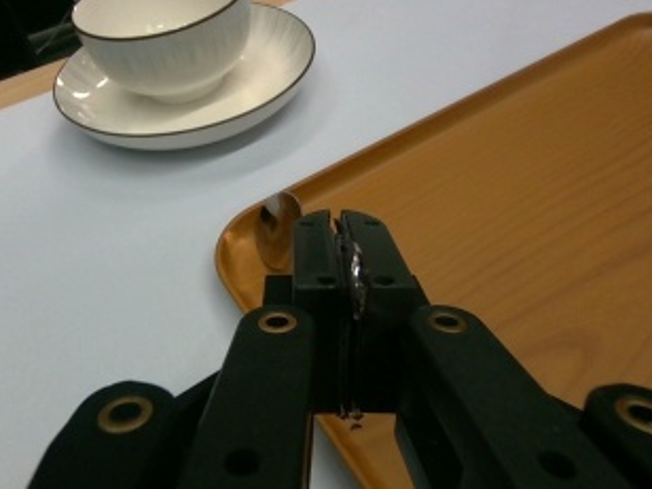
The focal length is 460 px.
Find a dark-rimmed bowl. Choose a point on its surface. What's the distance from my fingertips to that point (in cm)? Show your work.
Where the fingertips would meet: at (333, 261), depth ≈ 11.2 cm
Dark-rimmed bowl: at (161, 34), depth ≈ 25.5 cm
Forward = object depth - fingertip depth = 25.5 - 11.2 = 14.3 cm
Right of the fingertips ≈ -8.2 cm
Down from the fingertips ≈ -11.8 cm
Straight-line distance = sqrt(forward^2 + right^2 + down^2) = sqrt(14.3^2 + (-8.2)^2 + (-11.8)^2) = 20.3 cm
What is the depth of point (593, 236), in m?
0.220
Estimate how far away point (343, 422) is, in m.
0.176
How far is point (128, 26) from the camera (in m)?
0.324
